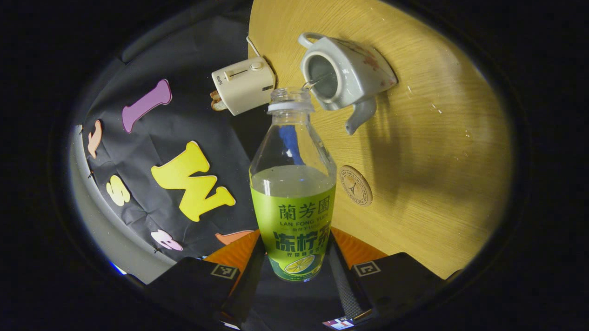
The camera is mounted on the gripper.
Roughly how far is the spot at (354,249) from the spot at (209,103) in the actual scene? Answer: About 639 millimetres
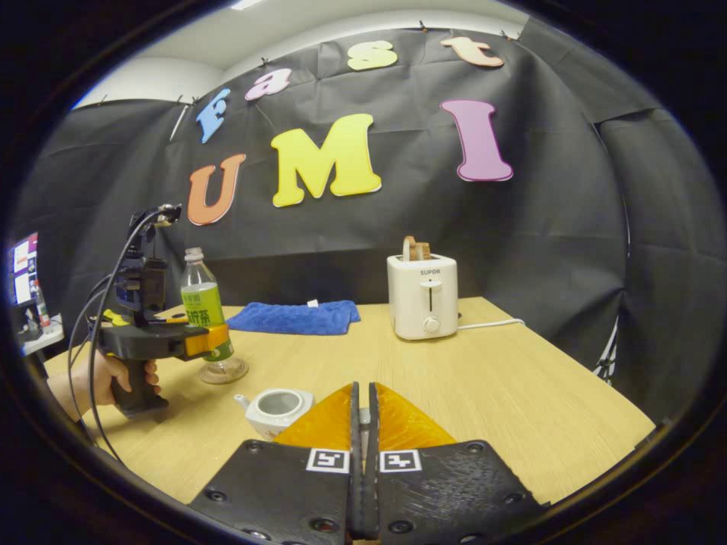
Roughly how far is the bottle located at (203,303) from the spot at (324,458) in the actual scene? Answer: About 312 millimetres
